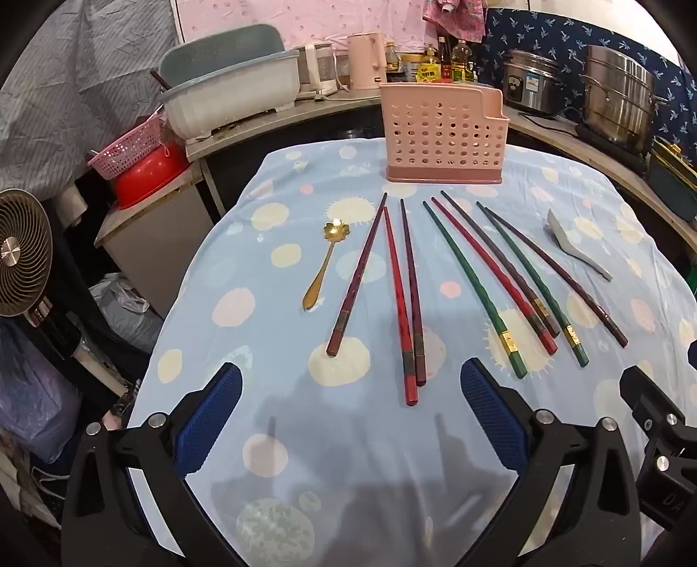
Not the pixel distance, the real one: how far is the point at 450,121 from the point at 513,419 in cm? Roughly 35.5 centimetres in a straight line.
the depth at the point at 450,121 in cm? 29.4 centimetres from the camera.
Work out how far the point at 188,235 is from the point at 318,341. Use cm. My estimate is 63.9 centimetres.
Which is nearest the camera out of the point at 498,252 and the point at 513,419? The nearer one is the point at 513,419.
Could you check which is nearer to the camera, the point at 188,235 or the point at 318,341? I'd say the point at 318,341.
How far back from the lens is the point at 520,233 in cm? The depth is 26.3 centimetres.
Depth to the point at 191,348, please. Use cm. I'd say 20.8 centimetres.
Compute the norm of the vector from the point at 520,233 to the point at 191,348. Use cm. roughly 36.5 centimetres
